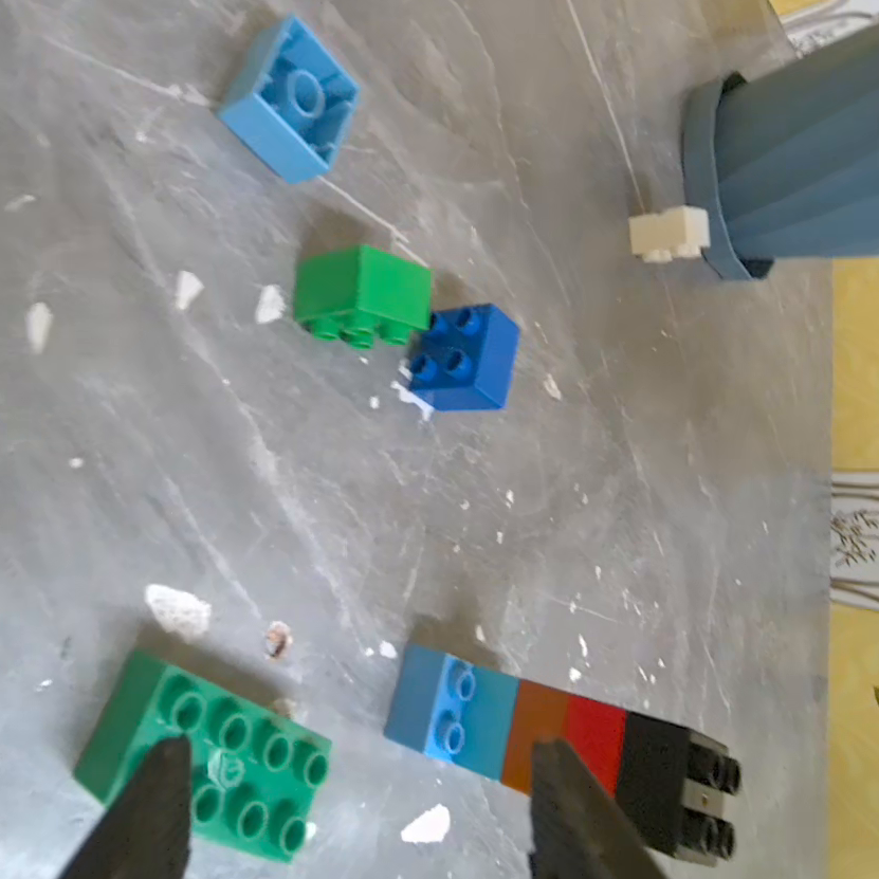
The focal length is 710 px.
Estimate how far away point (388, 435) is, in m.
0.259
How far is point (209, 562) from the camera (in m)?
0.205
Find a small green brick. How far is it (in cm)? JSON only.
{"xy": [363, 294], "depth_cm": 21.0}
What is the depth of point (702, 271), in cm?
47.6
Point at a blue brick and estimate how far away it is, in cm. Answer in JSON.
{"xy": [293, 99], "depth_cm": 21.9}
